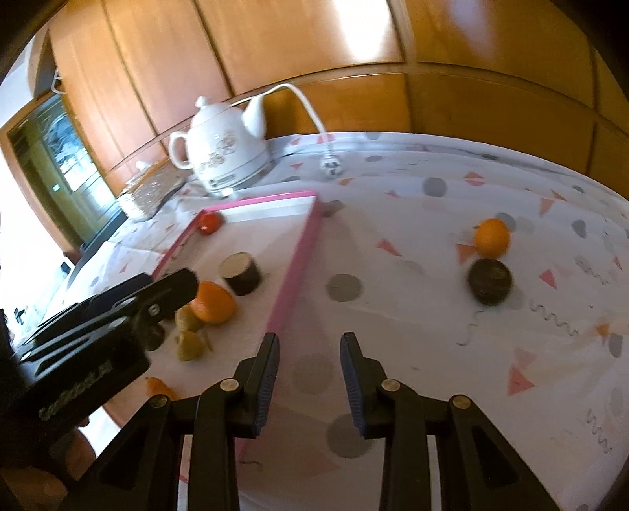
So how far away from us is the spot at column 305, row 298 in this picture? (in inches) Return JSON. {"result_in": 8.1}
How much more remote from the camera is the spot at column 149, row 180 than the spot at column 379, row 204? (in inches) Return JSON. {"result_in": 8.3}
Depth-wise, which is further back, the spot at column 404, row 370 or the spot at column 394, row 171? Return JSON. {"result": "spot at column 394, row 171"}
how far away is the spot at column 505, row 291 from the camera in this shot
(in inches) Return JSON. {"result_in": 5.7}
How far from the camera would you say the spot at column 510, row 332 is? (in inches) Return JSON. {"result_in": 5.4}
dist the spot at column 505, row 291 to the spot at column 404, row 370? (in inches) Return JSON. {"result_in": 4.1}
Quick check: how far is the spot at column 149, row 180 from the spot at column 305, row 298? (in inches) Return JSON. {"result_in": 21.3}
